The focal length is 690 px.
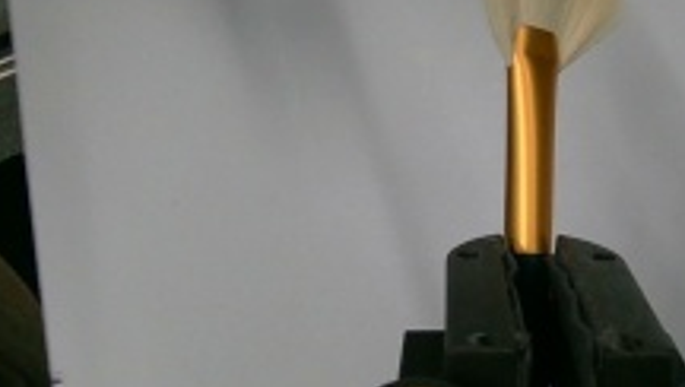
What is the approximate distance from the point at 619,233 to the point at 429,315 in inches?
2.05

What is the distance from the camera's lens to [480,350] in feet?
0.23

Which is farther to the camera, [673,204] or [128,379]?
[128,379]

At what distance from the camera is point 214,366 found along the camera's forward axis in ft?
0.60

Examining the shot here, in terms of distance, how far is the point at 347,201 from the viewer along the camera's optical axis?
193mm

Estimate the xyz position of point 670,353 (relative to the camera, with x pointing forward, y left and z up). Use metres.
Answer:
(0.067, -0.034, -0.017)

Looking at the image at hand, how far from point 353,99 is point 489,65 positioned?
0.04 m

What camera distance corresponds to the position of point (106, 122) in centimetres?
23.4

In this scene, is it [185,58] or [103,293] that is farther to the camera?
[185,58]

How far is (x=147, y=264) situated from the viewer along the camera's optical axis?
205mm

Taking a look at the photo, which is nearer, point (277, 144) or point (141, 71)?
point (277, 144)

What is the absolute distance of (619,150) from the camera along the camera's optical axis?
173 mm

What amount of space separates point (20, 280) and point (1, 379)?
43 mm

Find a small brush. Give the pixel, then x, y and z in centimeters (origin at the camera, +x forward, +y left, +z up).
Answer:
(534,99), at (8.7, -2.5, 1.2)

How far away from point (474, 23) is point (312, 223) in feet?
0.25

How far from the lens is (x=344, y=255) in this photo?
0.19 m

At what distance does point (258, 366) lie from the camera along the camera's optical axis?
0.591 feet

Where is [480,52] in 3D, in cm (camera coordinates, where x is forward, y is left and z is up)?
(20.1, -4.1, 4.1)
